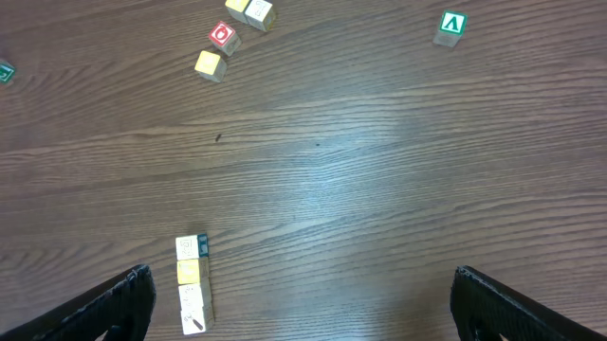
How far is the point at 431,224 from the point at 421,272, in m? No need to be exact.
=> 0.06 m
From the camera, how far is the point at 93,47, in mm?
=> 490 mm
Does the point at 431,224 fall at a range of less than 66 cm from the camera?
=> yes
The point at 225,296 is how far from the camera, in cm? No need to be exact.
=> 42 cm
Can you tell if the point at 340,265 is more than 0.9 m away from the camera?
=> no
